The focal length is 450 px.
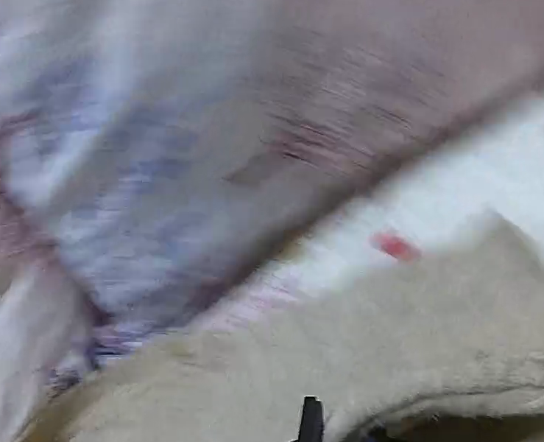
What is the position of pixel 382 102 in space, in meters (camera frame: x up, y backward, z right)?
(0.069, -0.249, 0.061)

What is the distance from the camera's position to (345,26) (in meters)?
0.219

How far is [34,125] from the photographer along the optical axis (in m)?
0.236

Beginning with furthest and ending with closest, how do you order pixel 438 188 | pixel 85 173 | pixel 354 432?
pixel 85 173 > pixel 438 188 > pixel 354 432

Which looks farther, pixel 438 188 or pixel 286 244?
pixel 286 244

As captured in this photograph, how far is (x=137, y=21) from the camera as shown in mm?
208

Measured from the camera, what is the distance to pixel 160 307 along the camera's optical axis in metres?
0.283

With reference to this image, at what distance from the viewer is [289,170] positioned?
26.6cm

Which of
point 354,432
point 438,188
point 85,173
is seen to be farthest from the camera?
point 85,173

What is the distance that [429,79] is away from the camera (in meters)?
0.242

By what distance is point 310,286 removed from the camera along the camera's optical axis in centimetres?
22.0

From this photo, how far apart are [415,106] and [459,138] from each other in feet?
0.146

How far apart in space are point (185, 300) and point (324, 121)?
0.135 metres

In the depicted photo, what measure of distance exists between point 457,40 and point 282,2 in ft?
0.328

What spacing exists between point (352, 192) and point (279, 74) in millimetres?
75

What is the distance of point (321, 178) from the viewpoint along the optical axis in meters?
0.269

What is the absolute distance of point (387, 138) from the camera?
0.841 feet

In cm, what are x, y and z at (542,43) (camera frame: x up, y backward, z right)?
(11.7, -22.6, 15.7)

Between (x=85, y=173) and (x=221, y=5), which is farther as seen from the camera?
(x=85, y=173)

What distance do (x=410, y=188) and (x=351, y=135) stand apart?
6.0cm

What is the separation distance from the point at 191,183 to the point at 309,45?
0.099 meters

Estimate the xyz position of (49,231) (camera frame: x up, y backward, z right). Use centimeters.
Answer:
(-0.2, -27.8, -14.9)
